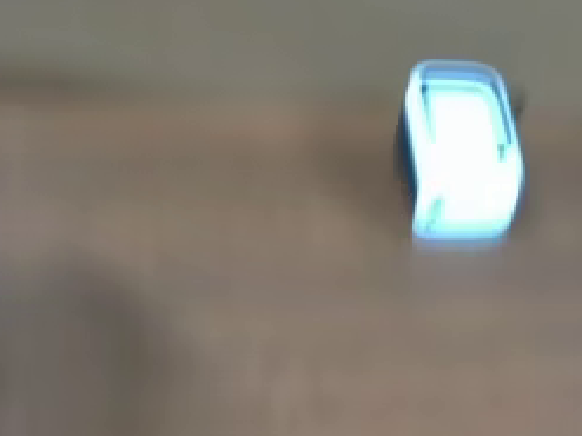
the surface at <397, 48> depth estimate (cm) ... 70
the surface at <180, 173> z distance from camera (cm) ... 68
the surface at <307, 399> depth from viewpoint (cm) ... 53
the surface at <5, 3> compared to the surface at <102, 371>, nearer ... surface at <102, 371>
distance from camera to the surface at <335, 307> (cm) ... 59
